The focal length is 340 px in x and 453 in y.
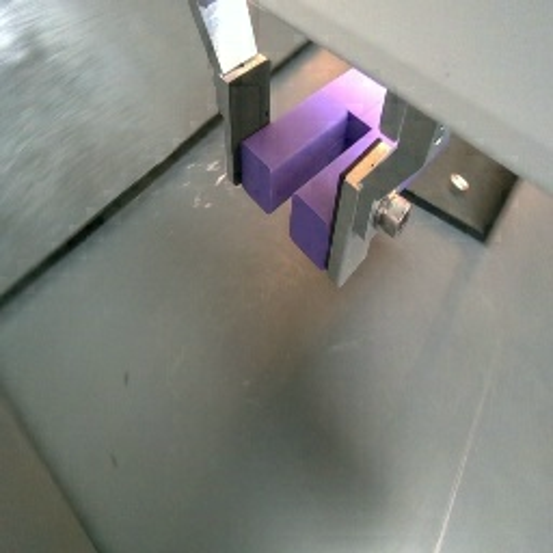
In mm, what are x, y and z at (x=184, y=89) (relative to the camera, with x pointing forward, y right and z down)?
(282, -71, -119)

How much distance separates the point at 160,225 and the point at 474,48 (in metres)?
0.22

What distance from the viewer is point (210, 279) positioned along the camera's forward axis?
0.727ft

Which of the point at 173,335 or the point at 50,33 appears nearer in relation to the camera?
the point at 173,335

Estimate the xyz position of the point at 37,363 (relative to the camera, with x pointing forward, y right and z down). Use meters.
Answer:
(0.192, -0.133, 0.037)

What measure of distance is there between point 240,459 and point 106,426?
0.235 ft

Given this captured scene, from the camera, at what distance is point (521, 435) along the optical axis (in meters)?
0.17

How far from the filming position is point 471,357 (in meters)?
0.19

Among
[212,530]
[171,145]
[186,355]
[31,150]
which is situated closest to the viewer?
[212,530]

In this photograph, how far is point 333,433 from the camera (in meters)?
0.17

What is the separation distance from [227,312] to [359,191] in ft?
0.39

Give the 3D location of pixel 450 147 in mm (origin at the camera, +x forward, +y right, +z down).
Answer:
(277, 149, -81)

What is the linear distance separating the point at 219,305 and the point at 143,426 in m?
0.07

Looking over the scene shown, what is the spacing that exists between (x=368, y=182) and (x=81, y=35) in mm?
237

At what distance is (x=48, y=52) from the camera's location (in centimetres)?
22.8

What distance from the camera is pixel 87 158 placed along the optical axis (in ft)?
0.78

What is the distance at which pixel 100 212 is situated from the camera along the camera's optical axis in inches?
9.56

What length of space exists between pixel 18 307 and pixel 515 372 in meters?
0.30

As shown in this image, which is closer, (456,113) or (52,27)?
(456,113)

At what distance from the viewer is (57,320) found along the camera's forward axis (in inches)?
8.13

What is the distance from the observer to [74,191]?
0.23 metres

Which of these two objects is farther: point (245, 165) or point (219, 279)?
point (219, 279)

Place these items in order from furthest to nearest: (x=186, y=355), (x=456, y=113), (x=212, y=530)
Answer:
(x=186, y=355)
(x=212, y=530)
(x=456, y=113)
